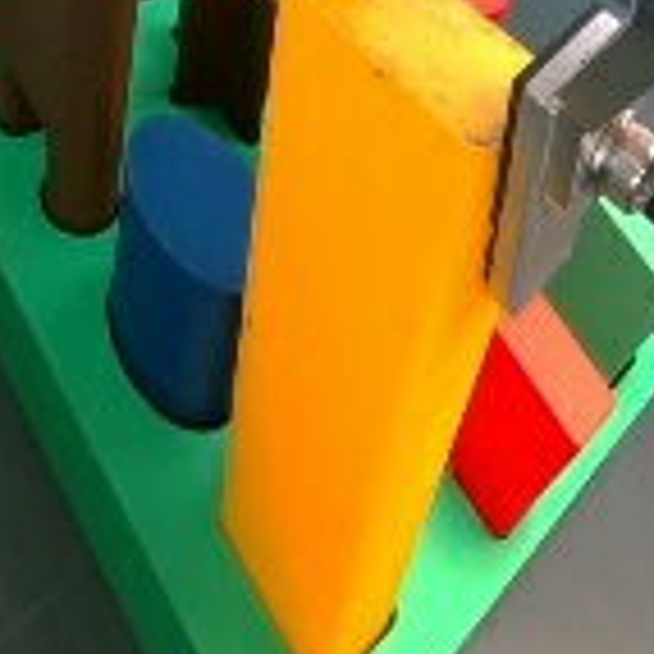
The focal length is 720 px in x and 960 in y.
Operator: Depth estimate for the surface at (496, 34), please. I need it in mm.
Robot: Maybe 134 mm.
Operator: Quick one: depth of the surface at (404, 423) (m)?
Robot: It's 0.142 m away.
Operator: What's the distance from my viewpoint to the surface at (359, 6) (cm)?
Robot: The camera is 12.7 cm from the surface at (359, 6).
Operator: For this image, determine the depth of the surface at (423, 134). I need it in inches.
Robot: Estimated at 4.5 in.
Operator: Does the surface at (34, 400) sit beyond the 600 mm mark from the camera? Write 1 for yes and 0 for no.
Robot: 0
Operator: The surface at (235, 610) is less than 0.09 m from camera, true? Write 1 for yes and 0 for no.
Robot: 0
